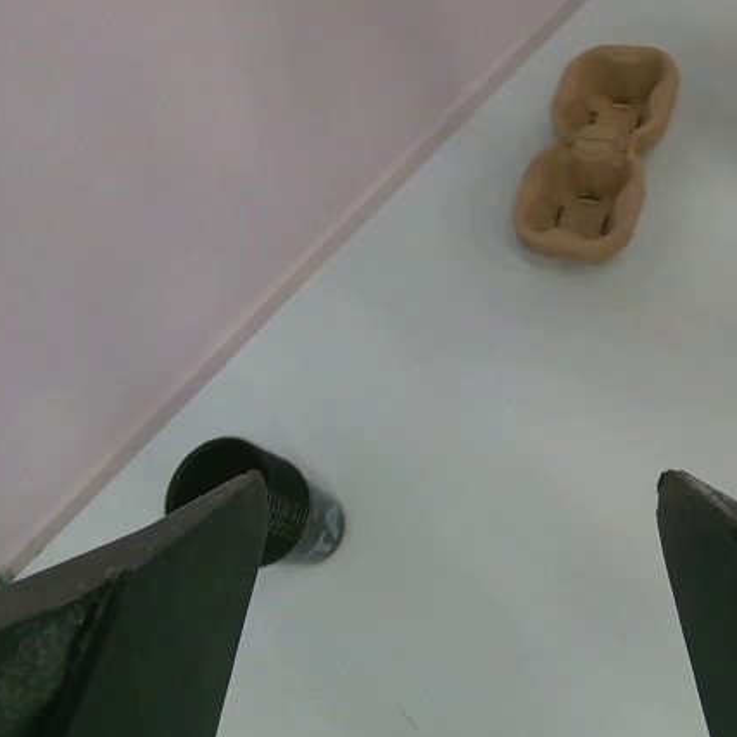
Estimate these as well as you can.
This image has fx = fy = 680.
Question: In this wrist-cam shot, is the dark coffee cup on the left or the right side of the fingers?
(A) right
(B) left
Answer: (B) left

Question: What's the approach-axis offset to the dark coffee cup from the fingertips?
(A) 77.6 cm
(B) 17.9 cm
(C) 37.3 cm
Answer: (B) 17.9 cm

